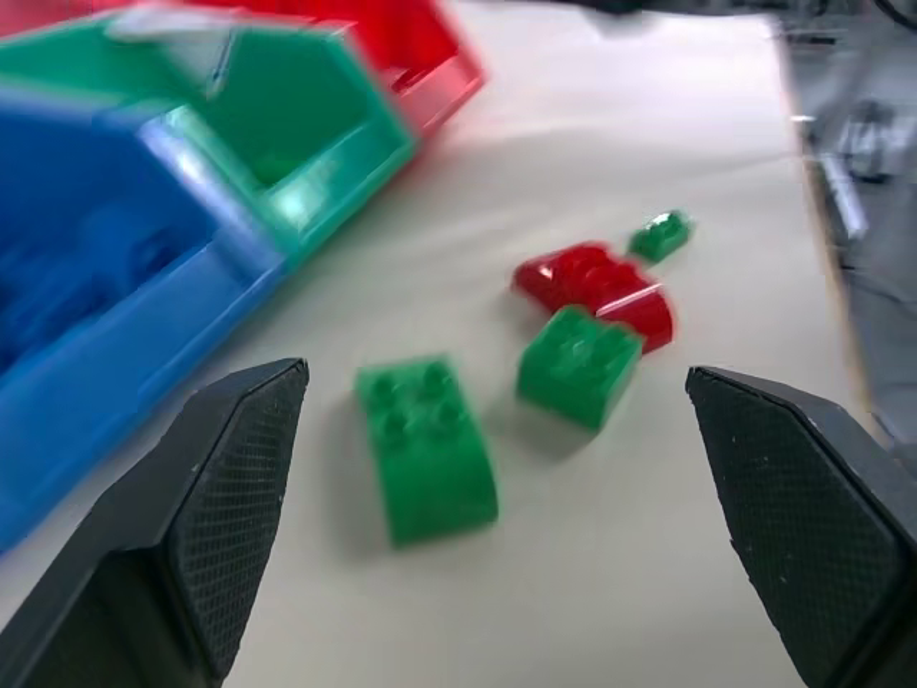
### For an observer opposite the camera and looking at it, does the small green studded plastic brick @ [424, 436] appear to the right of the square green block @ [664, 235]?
yes

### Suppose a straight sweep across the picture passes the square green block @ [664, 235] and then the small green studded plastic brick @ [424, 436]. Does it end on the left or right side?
left

